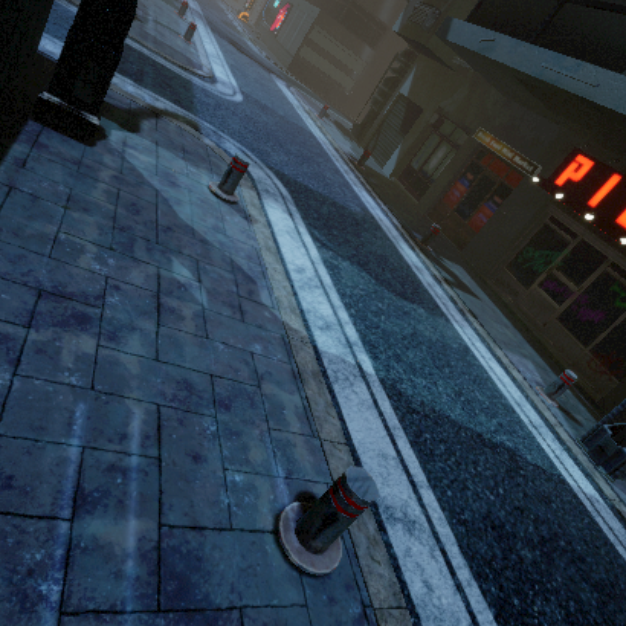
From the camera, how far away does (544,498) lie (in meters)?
5.28

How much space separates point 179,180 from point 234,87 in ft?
28.9

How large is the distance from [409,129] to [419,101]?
39.7 inches

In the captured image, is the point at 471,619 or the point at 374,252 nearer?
the point at 471,619

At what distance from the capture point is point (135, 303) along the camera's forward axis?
154 inches

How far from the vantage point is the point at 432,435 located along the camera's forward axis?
4958mm

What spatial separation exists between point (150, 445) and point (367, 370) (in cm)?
276

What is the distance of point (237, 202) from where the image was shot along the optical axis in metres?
6.93

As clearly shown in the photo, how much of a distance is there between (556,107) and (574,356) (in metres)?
5.62

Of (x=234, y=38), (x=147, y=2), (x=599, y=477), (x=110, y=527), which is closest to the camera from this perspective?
(x=110, y=527)

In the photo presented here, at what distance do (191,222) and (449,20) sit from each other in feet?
32.7

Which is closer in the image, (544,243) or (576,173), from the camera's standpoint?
(576,173)

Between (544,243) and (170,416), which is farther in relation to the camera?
(544,243)

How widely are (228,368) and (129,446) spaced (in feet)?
3.85

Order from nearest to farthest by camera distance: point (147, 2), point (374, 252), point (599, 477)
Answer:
point (599, 477), point (374, 252), point (147, 2)

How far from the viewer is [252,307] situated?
4898 millimetres

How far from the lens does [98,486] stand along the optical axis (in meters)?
2.60

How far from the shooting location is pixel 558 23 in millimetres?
9292

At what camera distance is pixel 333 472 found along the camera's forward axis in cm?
366

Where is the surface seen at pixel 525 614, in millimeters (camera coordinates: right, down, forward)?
(1615, 2273, 3675)

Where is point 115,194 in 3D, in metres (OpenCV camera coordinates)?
(-2.02, -1.22, 5.09)

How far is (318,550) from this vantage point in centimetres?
292

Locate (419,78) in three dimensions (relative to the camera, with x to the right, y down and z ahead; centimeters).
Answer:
(394, -866, 1770)
